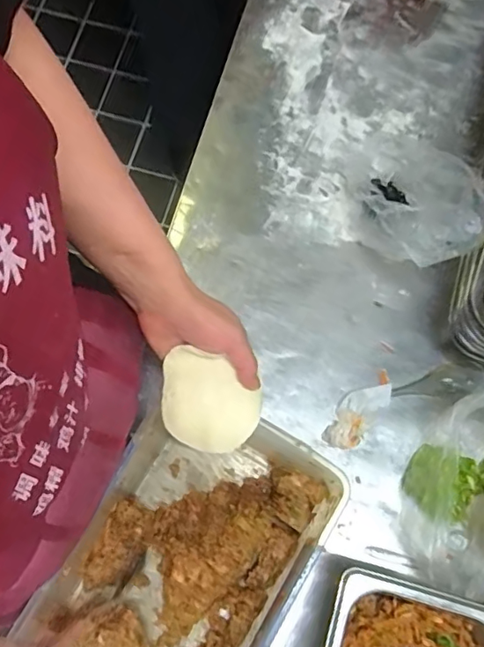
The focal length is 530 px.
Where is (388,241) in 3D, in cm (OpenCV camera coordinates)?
(16.9, -8.9, 65.5)

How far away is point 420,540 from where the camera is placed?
0.545m

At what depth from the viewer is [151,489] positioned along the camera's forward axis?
21.72 inches

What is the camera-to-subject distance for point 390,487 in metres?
0.567

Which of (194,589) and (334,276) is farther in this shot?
(334,276)

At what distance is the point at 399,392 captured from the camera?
1.990 ft

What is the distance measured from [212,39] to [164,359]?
3.191 ft

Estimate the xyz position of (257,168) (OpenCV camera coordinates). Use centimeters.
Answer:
(1.7, -18.3, 69.3)

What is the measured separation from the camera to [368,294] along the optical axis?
0.643m

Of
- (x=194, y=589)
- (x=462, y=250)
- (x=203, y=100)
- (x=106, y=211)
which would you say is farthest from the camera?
(x=203, y=100)

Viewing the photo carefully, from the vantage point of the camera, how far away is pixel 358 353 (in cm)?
61.9

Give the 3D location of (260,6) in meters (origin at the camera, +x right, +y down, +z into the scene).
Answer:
(0.020, -0.405, 0.771)

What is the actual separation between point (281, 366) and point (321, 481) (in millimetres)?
147

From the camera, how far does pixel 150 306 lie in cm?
44.4

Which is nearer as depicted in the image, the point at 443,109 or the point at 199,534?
the point at 199,534

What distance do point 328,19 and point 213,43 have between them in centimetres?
52.9

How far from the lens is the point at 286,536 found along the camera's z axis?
0.513m

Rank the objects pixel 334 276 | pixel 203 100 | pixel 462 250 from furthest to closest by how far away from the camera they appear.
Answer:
1. pixel 203 100
2. pixel 334 276
3. pixel 462 250

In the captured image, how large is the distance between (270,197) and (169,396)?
1.017 feet

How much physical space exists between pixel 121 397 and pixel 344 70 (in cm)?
54.5

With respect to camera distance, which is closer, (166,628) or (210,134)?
(166,628)

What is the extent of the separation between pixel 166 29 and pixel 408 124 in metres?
0.791

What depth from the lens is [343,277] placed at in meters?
0.647
